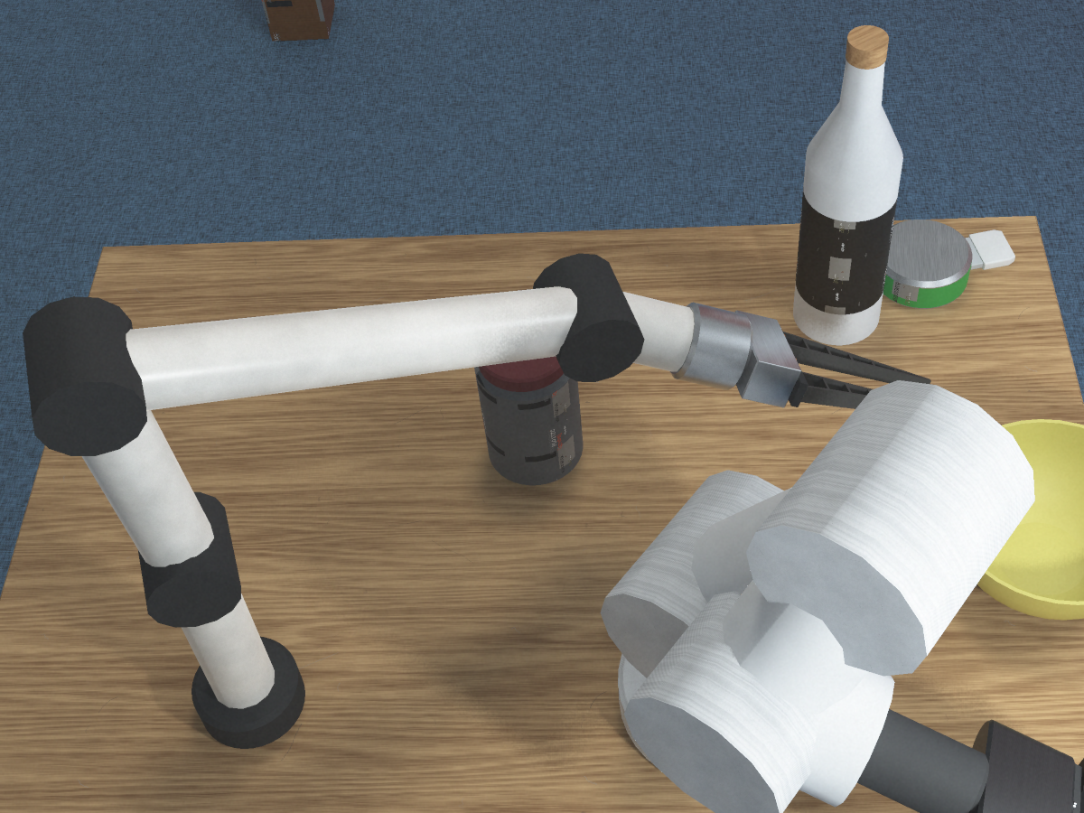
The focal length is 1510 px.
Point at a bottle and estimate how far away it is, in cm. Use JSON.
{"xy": [848, 203], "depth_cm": 119.3}
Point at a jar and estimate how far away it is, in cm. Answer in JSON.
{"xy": [530, 419], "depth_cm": 117.7}
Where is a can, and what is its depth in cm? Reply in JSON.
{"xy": [927, 265], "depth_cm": 132.8}
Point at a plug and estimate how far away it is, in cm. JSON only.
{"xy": [990, 250], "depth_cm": 136.9}
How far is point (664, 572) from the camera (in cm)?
95.6
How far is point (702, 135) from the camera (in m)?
2.46
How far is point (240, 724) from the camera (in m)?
1.09
